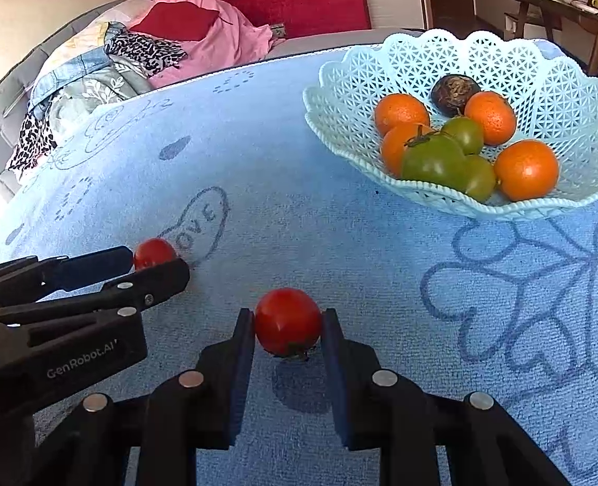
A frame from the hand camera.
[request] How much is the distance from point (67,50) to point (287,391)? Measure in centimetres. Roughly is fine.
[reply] 156cm
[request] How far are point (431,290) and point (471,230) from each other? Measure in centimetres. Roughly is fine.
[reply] 5cm
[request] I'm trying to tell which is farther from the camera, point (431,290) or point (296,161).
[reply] point (296,161)
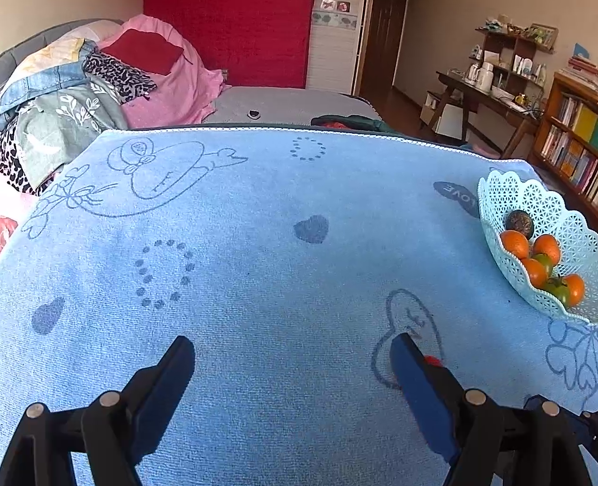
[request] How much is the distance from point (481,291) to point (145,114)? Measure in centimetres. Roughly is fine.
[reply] 115cm
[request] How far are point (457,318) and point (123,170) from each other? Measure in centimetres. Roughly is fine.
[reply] 38cm
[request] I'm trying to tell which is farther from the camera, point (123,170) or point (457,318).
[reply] point (123,170)
